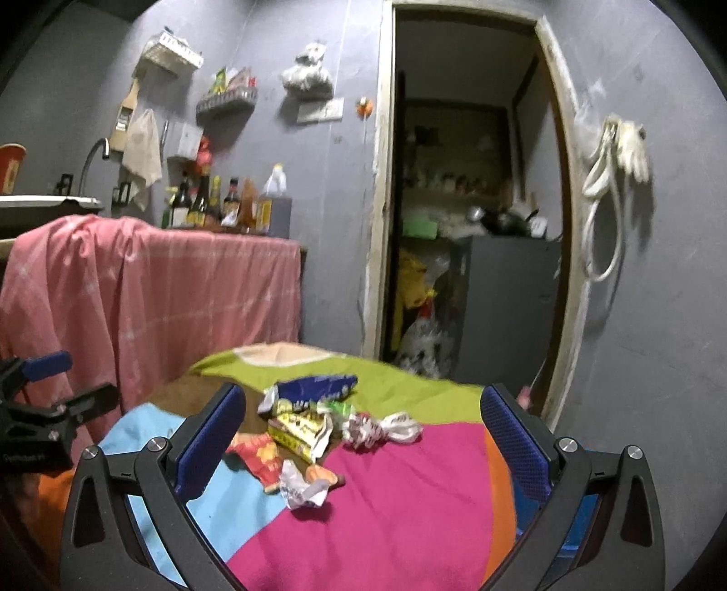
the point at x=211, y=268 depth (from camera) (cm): 45.8
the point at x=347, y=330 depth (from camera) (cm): 91.1
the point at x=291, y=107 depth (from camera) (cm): 83.5
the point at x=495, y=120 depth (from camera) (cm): 173.6
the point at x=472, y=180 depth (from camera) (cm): 188.7
